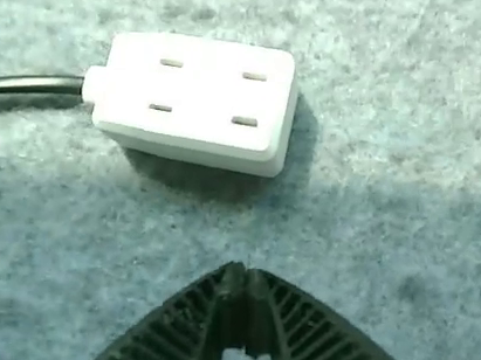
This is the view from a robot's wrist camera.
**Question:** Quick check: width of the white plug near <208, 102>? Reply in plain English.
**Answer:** It measures about 3.2cm.

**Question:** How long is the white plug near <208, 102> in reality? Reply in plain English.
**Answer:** It's about 5.9cm long.

